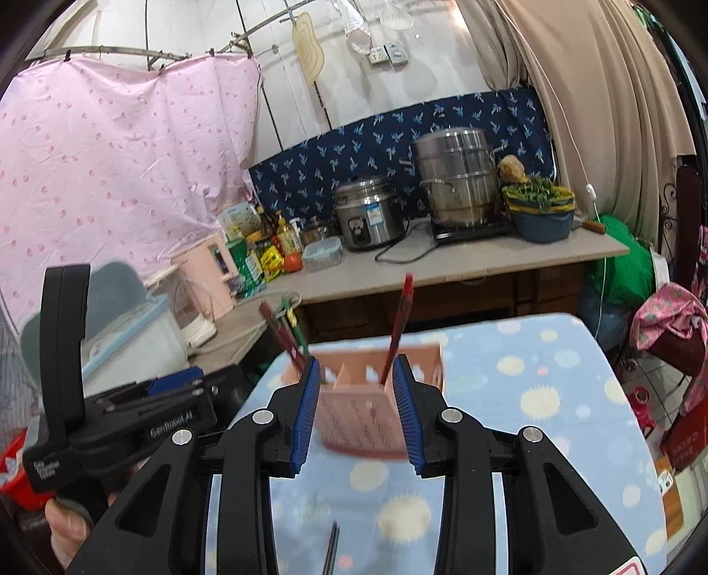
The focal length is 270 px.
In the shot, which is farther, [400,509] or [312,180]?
[312,180]

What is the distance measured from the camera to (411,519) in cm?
23.0

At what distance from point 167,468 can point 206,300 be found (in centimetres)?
82.5

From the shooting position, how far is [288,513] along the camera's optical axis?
27.2 centimetres

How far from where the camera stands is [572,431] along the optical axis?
23.9 cm

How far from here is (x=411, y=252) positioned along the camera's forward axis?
35.31 inches

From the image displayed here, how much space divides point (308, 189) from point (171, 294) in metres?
0.86

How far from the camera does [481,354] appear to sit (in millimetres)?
438

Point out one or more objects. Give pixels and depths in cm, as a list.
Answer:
- caddy (367, 412): 27.8 cm

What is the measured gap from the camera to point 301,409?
85 mm

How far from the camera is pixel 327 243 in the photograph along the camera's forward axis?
3.426ft

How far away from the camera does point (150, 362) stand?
43.6 cm

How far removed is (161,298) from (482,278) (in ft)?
2.83

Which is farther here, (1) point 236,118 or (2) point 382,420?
(1) point 236,118

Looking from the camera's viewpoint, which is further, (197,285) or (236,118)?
(236,118)

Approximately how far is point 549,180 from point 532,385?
594 mm

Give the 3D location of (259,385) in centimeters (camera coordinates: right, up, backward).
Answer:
(-21.3, -19.4, -55.8)

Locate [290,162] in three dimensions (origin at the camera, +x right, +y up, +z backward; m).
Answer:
(-0.319, 0.653, -1.195)
